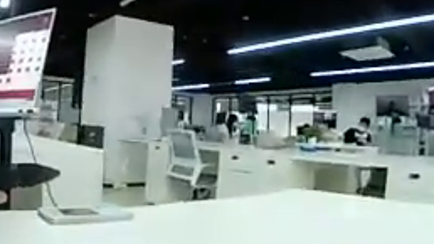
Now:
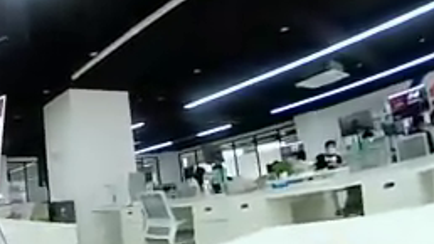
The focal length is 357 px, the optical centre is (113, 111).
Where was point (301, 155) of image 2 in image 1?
[333, 124]
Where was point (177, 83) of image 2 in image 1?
[224, 27]
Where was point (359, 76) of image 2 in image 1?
[403, 59]
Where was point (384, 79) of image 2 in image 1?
[427, 70]
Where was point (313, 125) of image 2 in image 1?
[350, 97]
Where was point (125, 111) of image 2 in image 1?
[168, 46]
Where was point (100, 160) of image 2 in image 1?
[135, 90]
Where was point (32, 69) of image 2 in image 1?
out of view
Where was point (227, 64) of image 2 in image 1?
[277, 17]
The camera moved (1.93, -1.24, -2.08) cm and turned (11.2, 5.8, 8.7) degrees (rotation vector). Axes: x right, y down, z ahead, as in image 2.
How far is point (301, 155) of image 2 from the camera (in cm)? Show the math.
In image 1: (333, 124)
Lens distortion: too large to triangulate
Depth by eye ≈ 464.0 cm
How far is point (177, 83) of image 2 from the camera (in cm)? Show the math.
In image 1: (224, 27)
Lens distortion: too large to triangulate
Depth by eye ≈ 517.0 cm
